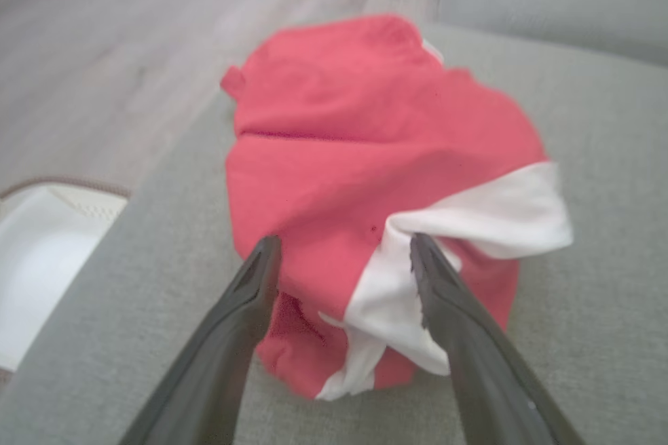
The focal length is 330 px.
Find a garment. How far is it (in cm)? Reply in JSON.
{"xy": [370, 181], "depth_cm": 11.3}
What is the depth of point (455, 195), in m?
0.121
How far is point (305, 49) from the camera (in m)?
0.246
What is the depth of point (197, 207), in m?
0.193
